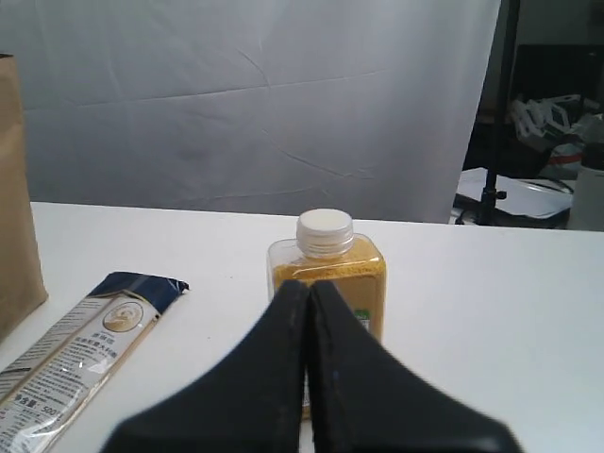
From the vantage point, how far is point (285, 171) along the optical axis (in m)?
1.077

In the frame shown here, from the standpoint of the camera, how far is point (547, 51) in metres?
3.438

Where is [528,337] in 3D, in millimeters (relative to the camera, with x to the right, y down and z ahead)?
(219, 125, 451)

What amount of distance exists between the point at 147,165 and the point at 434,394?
3.678 feet

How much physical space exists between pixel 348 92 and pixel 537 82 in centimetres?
309.7

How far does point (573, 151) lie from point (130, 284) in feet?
11.027

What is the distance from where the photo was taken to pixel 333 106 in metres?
1.007

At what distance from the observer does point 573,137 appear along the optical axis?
10.799ft

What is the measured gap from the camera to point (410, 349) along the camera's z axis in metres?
0.434

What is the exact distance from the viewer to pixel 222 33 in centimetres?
97.4

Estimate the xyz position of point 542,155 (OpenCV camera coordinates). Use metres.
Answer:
(1.613, -0.350, 3.140)

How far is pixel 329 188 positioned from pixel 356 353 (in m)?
1.003

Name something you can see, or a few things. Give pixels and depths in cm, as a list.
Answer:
- yellow bottle [326, 260]: 32.9 cm

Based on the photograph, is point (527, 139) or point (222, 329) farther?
point (527, 139)

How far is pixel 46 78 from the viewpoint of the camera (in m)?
1.066

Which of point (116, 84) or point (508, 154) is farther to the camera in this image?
point (508, 154)

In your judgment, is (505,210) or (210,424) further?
(505,210)

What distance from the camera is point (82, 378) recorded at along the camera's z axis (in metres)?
0.384
